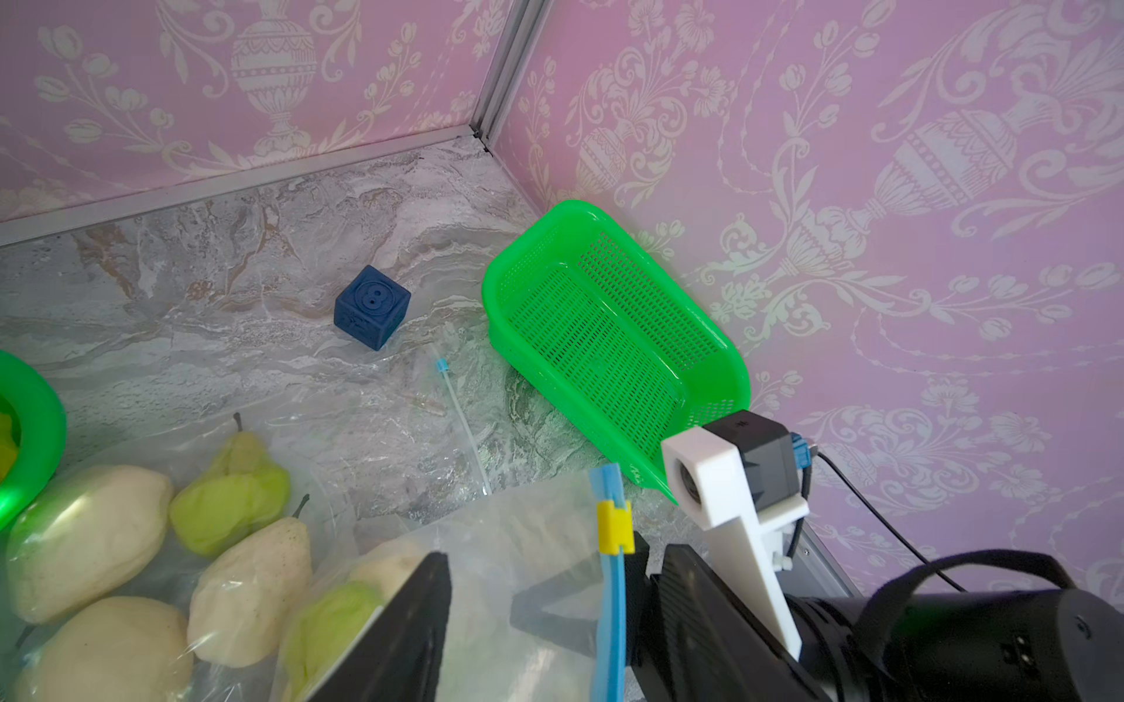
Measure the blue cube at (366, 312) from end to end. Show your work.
Physical size ≈ 7.0 cm
Edge pixels: (352, 335), (389, 278)
Size in pixels = sqrt((389 - 352)^2 + (335 - 278)^2) = 68 px
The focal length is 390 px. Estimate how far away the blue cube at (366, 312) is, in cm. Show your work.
Distance from the camera = focal length * physical size / size in pixels = 390 * 7.0 / 68 = 40.1 cm
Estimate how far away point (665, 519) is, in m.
0.535
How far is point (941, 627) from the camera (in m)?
0.162
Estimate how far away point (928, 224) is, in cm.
40.5
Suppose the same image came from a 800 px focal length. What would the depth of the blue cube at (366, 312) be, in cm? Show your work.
Distance from the camera = focal length * physical size / size in pixels = 800 * 7.0 / 68 = 82.4 cm
